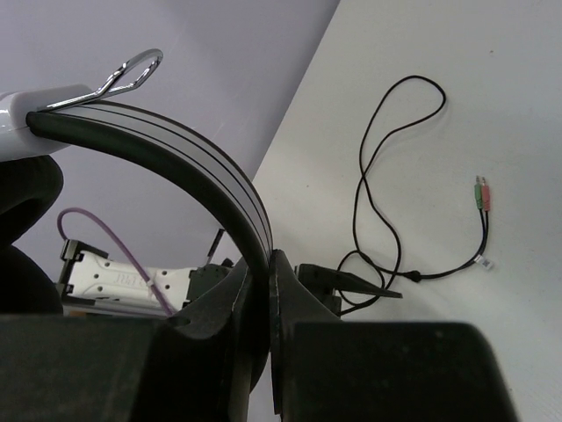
> The surface at (183, 266) is it farther from camera than the headband at (176, 154)? (Y/N)
Y.
> The surface at (126, 16) is it farther from camera than the surface at (402, 127)? (Y/N)
Y.
> The surface at (231, 185) is it farther from camera than the surface at (204, 89)? (Y/N)
N.
> The surface at (229, 59) is it farther from camera than the surface at (245, 160)? (Y/N)
N.
